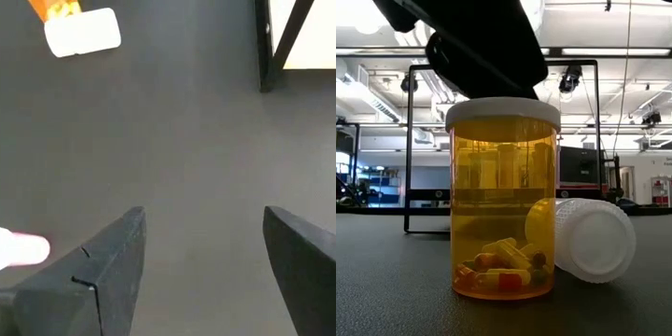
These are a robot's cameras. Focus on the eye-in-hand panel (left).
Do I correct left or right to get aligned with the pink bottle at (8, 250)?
left

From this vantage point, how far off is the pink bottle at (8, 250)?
19.3 centimetres

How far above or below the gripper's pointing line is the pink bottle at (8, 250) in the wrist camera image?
down: 6.0 centimetres

